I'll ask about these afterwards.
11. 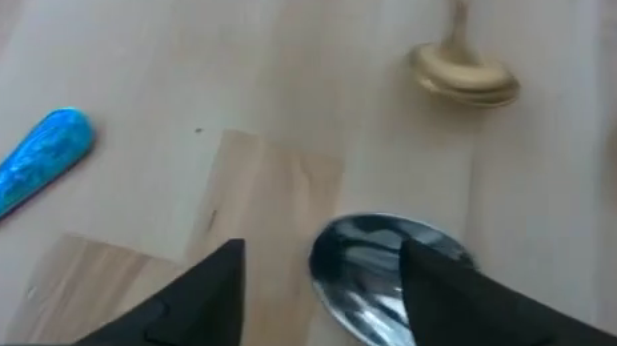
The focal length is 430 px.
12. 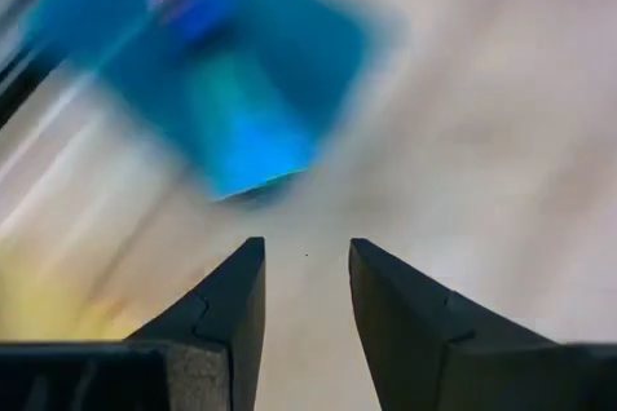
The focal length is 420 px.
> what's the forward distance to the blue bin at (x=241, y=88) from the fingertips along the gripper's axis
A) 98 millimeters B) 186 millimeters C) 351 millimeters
B
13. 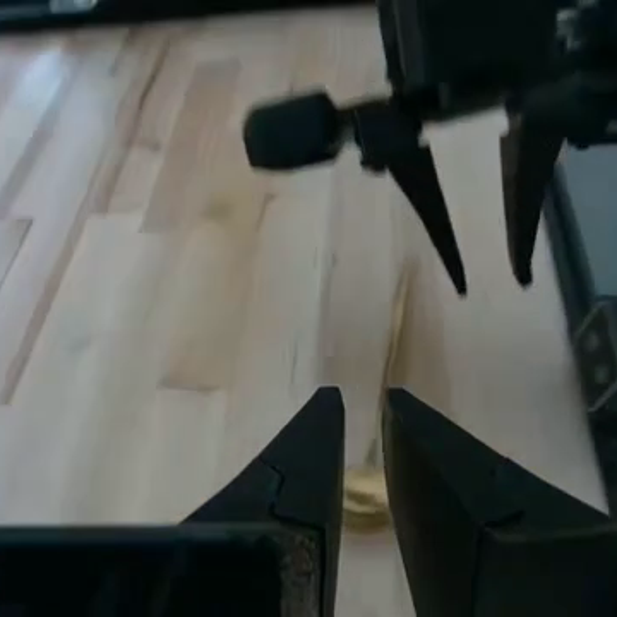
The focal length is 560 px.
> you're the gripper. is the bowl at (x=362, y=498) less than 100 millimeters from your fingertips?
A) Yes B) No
B
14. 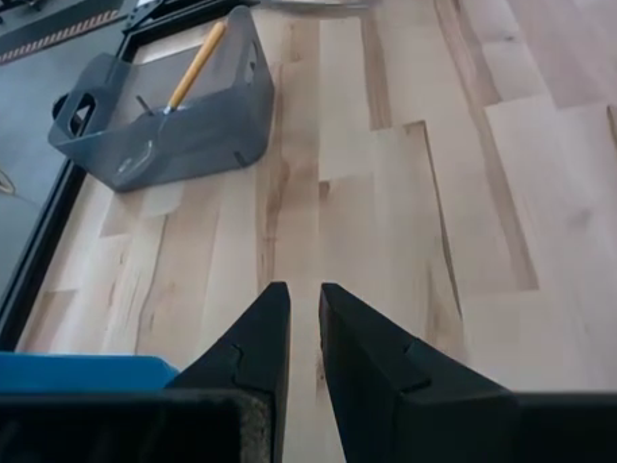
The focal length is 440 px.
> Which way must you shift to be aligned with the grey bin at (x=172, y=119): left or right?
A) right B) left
B
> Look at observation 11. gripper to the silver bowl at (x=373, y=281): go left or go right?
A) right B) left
A
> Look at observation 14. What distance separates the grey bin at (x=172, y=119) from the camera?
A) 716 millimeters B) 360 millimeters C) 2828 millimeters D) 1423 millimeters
B
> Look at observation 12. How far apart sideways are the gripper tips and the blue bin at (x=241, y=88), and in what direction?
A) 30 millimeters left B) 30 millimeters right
A
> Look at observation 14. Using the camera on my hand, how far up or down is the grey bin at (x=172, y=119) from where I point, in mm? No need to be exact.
13 millimeters up
